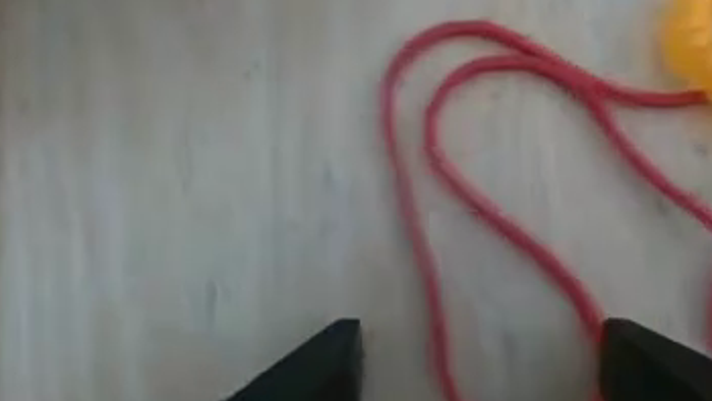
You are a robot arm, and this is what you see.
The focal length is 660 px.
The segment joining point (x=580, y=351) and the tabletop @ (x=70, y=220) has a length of nine centimetres.
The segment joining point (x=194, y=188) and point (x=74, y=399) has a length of four centimetres.
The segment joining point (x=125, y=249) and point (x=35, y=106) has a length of three centimetres.
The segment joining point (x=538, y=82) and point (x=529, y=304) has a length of four centimetres.
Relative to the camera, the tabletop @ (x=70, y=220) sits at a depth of twelve centimetres.
